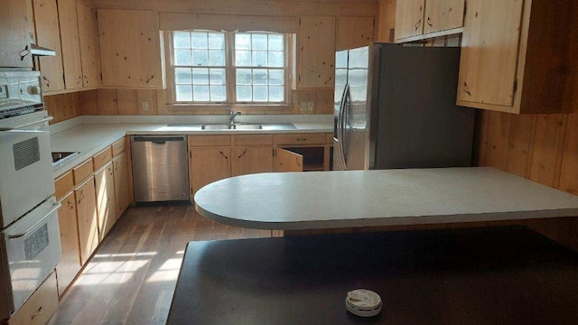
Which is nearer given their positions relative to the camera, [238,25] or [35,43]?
[35,43]

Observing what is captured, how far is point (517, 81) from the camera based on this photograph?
172cm

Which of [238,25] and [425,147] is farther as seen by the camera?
[238,25]

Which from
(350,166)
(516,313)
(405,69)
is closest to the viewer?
(516,313)

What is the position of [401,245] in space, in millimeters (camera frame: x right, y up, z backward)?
(456, -335, -1686)

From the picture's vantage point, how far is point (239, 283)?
1.37 m

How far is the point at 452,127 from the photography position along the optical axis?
238cm

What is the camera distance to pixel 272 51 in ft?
15.9

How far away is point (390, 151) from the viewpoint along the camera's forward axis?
7.86 feet

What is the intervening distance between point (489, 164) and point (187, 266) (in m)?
1.73

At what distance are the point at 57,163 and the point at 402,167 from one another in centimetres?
209

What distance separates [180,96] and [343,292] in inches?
154

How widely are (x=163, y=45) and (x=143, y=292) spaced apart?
2824mm

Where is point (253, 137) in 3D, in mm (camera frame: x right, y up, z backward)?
(-371, 258, -4320)

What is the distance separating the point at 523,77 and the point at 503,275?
2.65 ft

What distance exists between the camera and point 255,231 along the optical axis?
3791 mm

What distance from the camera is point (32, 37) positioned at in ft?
9.27

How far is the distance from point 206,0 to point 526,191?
12.3ft

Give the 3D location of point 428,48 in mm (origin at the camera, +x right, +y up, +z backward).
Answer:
(770, 631, -2293)

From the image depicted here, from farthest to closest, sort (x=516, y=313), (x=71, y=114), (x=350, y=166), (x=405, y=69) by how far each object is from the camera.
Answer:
(x=71, y=114), (x=350, y=166), (x=405, y=69), (x=516, y=313)

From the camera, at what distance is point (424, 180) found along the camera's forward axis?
204 cm

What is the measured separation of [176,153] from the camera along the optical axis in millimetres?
4246
